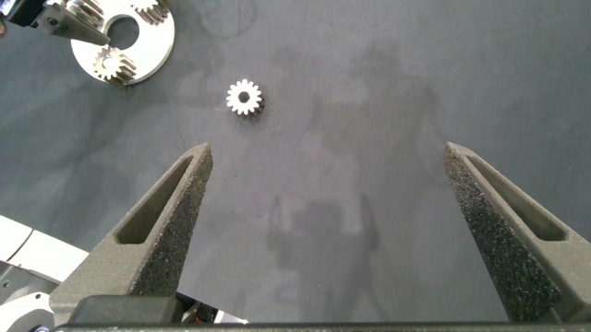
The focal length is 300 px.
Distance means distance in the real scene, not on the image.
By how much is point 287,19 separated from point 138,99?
0.222m

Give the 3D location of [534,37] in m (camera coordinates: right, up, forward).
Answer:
(0.292, 0.161, 0.370)

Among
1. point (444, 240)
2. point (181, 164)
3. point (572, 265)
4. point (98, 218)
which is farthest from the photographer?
point (98, 218)

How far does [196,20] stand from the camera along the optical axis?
0.397 m

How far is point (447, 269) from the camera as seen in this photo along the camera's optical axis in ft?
1.158

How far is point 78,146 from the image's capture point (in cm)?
39.2

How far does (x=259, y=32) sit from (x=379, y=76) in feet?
0.543

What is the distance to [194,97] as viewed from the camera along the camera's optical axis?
1.275ft

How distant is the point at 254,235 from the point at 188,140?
147mm

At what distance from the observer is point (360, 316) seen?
35.4cm

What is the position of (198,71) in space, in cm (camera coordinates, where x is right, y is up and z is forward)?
(-13.3, 12.5, 39.1)

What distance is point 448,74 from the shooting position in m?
0.372

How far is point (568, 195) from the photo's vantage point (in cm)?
35.2

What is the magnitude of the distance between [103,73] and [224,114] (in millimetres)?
160

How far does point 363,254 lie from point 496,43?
311mm

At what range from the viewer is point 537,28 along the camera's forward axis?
0.371 m

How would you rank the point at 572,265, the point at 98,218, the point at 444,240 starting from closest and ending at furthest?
the point at 572,265
the point at 444,240
the point at 98,218

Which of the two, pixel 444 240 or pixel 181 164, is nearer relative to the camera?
pixel 181 164

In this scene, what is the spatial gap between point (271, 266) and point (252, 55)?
269 millimetres

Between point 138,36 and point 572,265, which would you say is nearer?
point 572,265

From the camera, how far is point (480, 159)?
110 mm

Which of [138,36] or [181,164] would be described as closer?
[181,164]

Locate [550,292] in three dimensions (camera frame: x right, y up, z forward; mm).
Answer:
(58, -29, 69)
